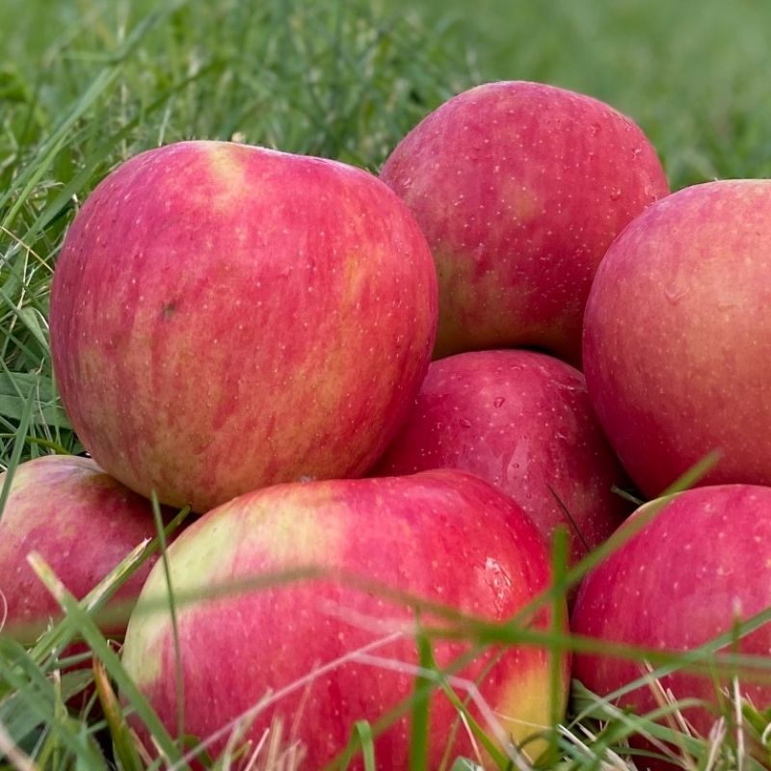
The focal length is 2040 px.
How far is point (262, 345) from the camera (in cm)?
39.3
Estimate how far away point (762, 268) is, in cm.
40.2
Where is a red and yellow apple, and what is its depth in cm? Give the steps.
Position in the image: (343, 613)
Edges: (127, 644), (547, 582)
Apparent size = √((547 - 127)² + (644 - 582)²) = 425 px
Actual size ≈ 7.6 cm
Distance from the camera = focal length · actual size / apparent size = 2040 · 7.6 / 425 = 36.5 cm
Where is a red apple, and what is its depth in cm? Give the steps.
Position in the image: (238, 321)
Edges: (53, 358), (435, 278)
Apparent size = √((435 - 53)² + (358 - 278)²) = 390 px
Actual size ≈ 7.6 cm
Distance from the camera = focal length · actual size / apparent size = 2040 · 7.6 / 390 = 39.8 cm
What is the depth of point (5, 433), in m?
0.47
